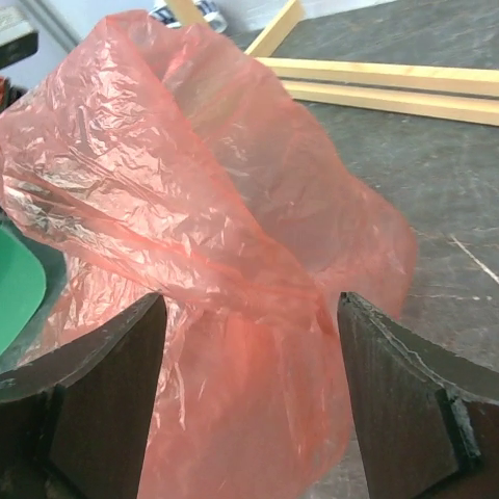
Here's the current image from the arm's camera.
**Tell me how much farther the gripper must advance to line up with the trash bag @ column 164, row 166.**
The forward offset of the trash bag @ column 164, row 166 from the gripper's fingertips along the gripper's axis is 4.9 centimeters.

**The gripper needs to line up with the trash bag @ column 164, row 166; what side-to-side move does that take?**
Measured left/right from the fingertips, the trash bag @ column 164, row 166 sits 3.2 centimeters to the left.

